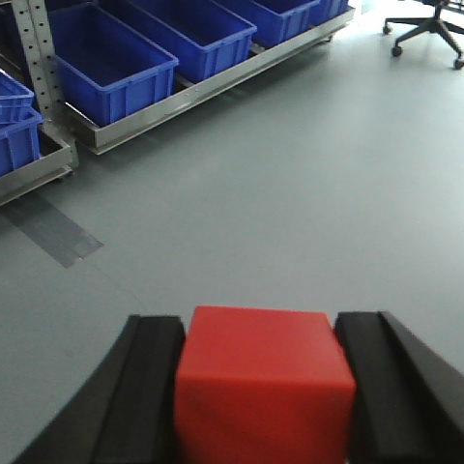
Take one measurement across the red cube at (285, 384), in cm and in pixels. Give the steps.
Actual size ≈ 3.6 cm
Opposite edges: (175, 384), (356, 384)
Size in pixels = 356 − 175 = 181 px
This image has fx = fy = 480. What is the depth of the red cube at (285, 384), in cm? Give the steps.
Distance from the camera = focal length × actual size ÷ size in pixels = 480 × 3.6 ÷ 181 = 9.5 cm
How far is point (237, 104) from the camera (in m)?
2.29
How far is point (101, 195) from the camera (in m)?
1.70
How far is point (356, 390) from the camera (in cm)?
9.5
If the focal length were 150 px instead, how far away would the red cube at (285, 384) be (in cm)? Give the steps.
Distance from the camera = focal length × actual size ÷ size in pixels = 150 × 3.6 ÷ 181 = 3.0 cm
